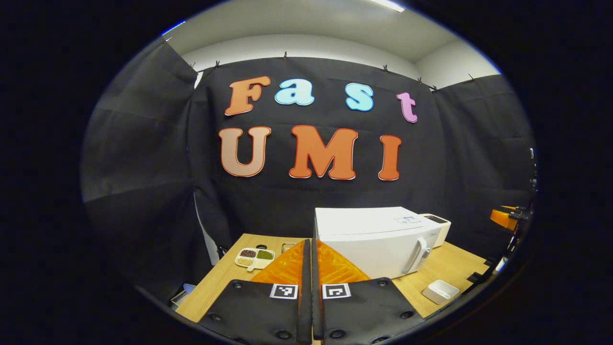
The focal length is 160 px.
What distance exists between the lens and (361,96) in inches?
31.81

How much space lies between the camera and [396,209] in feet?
1.961

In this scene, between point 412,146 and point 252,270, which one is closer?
point 252,270

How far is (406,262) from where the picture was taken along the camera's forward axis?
348 millimetres

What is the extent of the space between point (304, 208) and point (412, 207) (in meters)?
0.761

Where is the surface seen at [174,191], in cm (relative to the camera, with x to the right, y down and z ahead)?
(-72.4, 10.0, 61.0)

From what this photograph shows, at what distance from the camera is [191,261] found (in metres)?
0.595

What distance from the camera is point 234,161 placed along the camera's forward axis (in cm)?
80.9

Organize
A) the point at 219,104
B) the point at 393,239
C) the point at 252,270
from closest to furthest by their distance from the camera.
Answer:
1. the point at 393,239
2. the point at 252,270
3. the point at 219,104

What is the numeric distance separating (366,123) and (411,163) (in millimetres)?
431

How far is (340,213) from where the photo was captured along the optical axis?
549 mm

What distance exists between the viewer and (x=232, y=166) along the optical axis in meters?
0.814

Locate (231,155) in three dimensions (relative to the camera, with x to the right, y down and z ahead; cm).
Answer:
(-43.4, -13.0, 80.5)

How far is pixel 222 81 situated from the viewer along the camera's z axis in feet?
2.513

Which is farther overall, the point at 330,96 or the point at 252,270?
the point at 330,96

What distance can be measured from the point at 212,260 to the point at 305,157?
1089mm

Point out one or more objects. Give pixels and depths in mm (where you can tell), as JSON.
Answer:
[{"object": "plain white ceiling", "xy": [306, 28]}, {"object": "white microwave", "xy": [373, 239], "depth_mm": 342}]

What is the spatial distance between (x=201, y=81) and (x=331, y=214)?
1.348m
